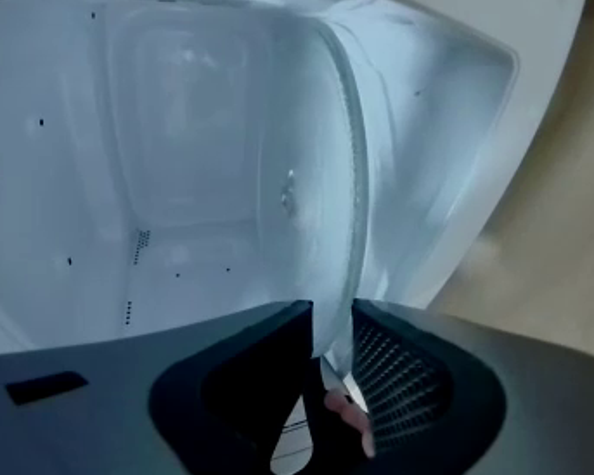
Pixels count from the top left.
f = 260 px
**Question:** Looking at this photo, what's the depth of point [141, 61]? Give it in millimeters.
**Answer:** Its depth is about 193 mm.

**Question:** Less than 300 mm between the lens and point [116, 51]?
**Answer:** Yes.

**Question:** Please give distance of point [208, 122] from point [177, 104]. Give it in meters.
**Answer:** That's roughly 0.036 m.

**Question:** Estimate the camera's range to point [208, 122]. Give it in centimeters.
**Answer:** Its depth is about 25.0 cm.

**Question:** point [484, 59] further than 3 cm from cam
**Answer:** Yes.

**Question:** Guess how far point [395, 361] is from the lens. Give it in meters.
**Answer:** That's 0.084 m.

